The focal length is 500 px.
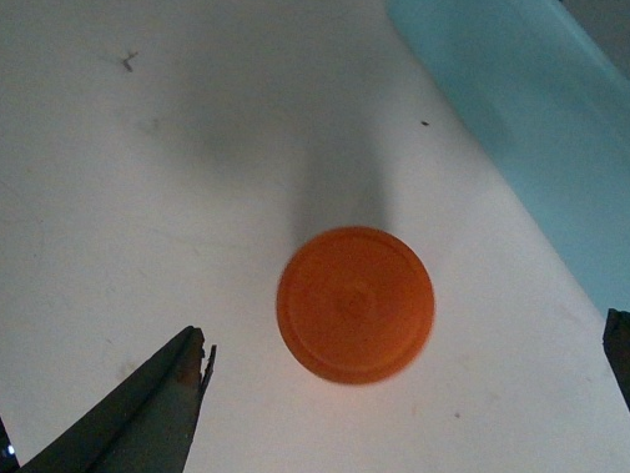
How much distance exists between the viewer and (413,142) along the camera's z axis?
0.807 feet

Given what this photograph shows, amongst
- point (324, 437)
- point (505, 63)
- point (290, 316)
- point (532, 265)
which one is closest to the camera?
point (290, 316)

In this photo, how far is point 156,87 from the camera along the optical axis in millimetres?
247

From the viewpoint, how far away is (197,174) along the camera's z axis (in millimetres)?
233

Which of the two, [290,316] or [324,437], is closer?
[290,316]

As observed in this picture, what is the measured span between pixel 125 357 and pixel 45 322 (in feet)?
0.122

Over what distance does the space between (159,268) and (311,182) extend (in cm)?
7.8

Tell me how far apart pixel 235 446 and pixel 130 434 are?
0.144 metres

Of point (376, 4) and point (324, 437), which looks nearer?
point (324, 437)

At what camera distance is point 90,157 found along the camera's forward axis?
0.773ft

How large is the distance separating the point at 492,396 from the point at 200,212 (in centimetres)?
15.4

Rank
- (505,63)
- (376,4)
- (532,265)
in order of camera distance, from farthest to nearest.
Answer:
(376,4) → (532,265) → (505,63)

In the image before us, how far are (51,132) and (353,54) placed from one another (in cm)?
15.2

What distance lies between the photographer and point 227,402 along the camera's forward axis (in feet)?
0.694

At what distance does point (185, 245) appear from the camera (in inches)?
8.82

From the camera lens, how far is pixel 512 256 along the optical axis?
0.235m

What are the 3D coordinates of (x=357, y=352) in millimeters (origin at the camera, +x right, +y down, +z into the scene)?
(12, 32, 136)

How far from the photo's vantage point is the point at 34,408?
0.673 ft

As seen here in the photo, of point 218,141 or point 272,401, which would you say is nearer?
point 272,401

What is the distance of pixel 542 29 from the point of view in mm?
157

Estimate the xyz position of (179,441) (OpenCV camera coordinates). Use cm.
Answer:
(-2.4, 3.6, 9.1)

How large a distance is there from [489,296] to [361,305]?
11.4 cm

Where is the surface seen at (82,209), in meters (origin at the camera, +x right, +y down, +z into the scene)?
(-0.104, -0.012, 0.228)
